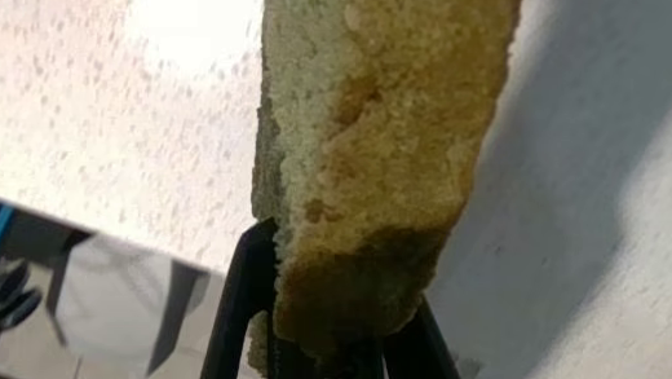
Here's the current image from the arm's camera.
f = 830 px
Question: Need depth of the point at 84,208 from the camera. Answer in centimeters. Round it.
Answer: 45

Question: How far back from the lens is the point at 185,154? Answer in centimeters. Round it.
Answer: 44

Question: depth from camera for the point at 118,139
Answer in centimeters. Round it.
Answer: 44

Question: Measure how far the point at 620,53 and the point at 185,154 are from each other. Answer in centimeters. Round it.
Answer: 22

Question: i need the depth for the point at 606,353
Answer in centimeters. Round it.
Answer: 48

